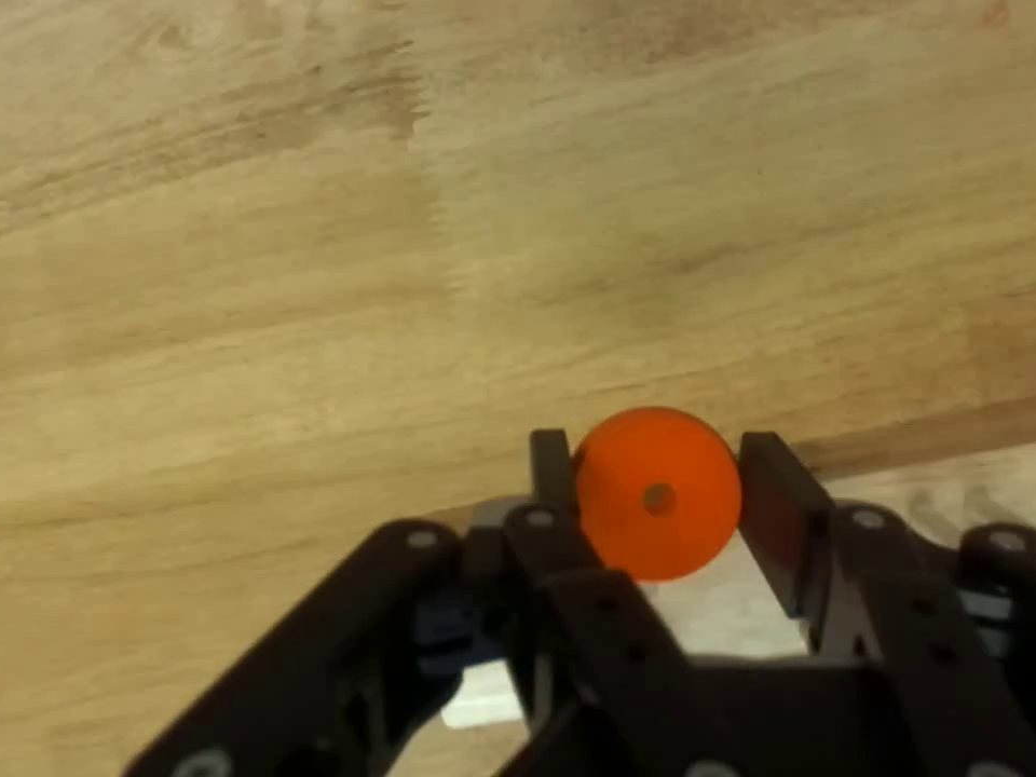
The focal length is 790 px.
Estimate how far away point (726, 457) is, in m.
0.16
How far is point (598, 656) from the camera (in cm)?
8.7
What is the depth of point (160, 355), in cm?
23.6
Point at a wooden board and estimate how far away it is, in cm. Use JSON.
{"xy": [346, 235], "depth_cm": 22.4}
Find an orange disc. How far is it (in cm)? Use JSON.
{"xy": [658, 487], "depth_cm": 16.5}
